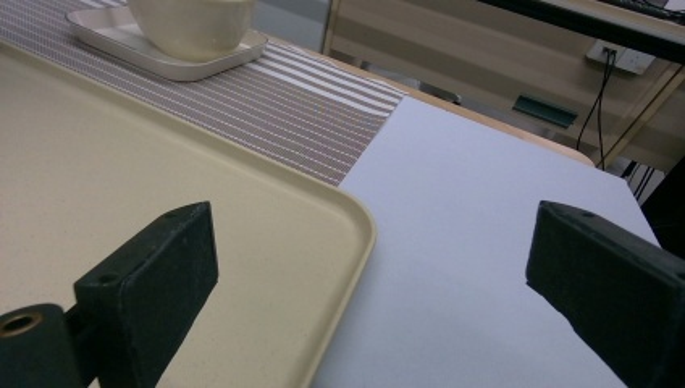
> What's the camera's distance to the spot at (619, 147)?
49.3 in
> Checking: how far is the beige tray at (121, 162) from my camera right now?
8.3 in
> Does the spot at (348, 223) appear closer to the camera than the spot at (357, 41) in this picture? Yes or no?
yes
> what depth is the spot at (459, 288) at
7.8 in
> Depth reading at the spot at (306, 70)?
15.7 in
